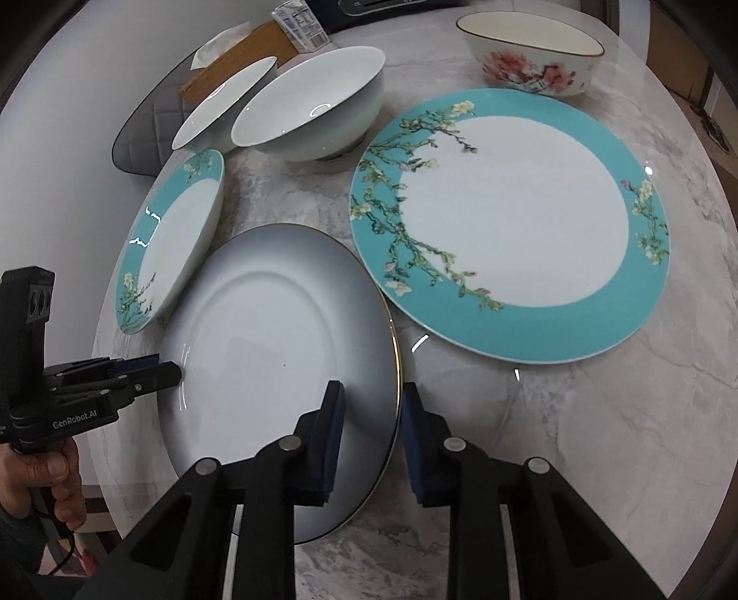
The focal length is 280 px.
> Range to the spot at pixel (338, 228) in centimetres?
17.0
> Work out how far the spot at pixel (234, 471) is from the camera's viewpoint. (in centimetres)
7.0
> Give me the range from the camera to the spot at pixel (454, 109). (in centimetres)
15.2
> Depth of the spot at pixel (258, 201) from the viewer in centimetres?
20.9
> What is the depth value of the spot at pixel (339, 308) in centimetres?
15.1
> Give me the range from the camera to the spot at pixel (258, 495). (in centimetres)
5.7
